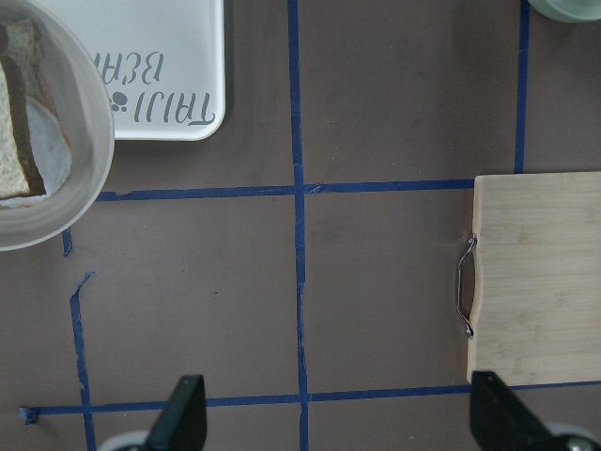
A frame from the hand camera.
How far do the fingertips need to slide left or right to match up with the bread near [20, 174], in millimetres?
left by 197mm

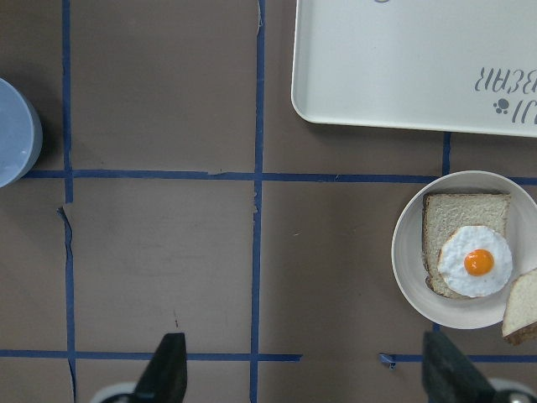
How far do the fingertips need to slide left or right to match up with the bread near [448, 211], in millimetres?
right by 204mm

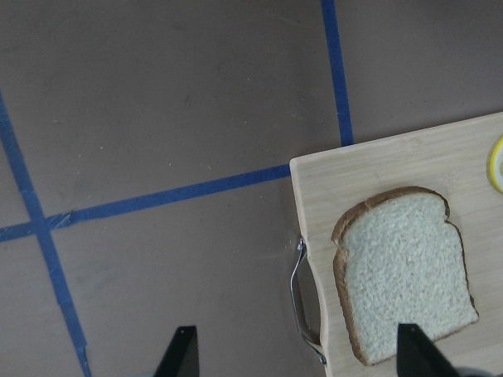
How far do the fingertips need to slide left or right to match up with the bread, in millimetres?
right by 94mm

